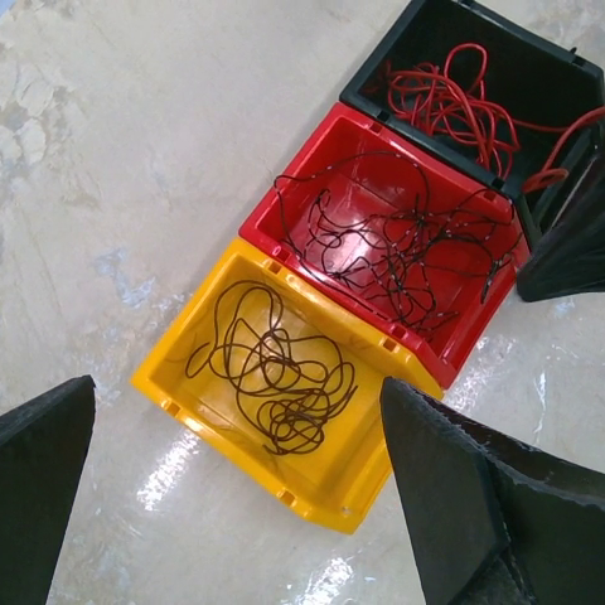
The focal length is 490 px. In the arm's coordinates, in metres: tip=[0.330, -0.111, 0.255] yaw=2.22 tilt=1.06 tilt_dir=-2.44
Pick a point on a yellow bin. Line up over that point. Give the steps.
Yellow bin: at (167, 378)
Spot straight below the gripper: (274, 405)
Offset right in the image ≈ -0.072 m
Offset up in the image ≈ 0.017 m
Image right, in the arm's axes = (cos(yaw), sin(yaw)) = (cos(2.22), sin(2.22)) = (-0.605, 0.797)
Image up, in the arm's axes = (-sin(yaw), cos(yaw)) = (-0.797, -0.605)
Move = offset right × image right + offset up × image up = -0.072 × (-0.605, 0.797) + 0.017 × (-0.797, -0.605) = (0.030, -0.068) m
New position = tip + move = (0.330, -0.111) + (0.030, -0.068) = (0.360, -0.179) m
Distance to move = √(0.030² + (-0.068)²) = 0.074 m
Lined up to begin with (within 0.02 m)? 0.074 ≥ 0.02, so no
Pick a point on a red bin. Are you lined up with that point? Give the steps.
Red bin: at (279, 216)
Spot straight below the gripper: (274, 405)
Offset right in the image ≈ 0.006 m
Offset up in the image ≈ 0.132 m
Image right, in the arm's axes = (cos(yaw), sin(yaw)) = (cos(2.22), sin(2.22)) = (-0.605, 0.797)
Image up, in the arm's axes = (-sin(yaw), cos(yaw)) = (-0.797, -0.605)
Move = offset right × image right + offset up × image up = 0.006 × (-0.605, 0.797) + 0.132 × (-0.797, -0.605) = (-0.109, -0.075) m
New position = tip + move = (0.330, -0.111) + (-0.109, -0.075) = (0.221, -0.186) m
Distance to move = √((-0.109)² + (-0.075)²) = 0.132 m
Lined up (within 0.02 m)? 0.132 ≥ 0.02, so no
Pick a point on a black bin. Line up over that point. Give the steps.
Black bin: at (533, 63)
Spot straight below the gripper: (274, 405)
Offset right in the image ≈ 0.193 m
Offset up in the image ≈ 0.241 m
Image right, in the arm's axes = (cos(yaw), sin(yaw)) = (cos(2.22), sin(2.22)) = (-0.605, 0.797)
Image up, in the arm's axes = (-sin(yaw), cos(yaw)) = (-0.797, -0.605)
Move = offset right × image right + offset up × image up = 0.193 × (-0.605, 0.797) + 0.241 × (-0.797, -0.605) = (-0.309, 0.008) m
New position = tip + move = (0.330, -0.111) + (-0.309, 0.008) = (0.021, -0.103) m
Distance to move = √((-0.309)² + 0.008²) = 0.309 m
Lined up to begin with (within 0.02 m)? 0.309 ≥ 0.02, so no
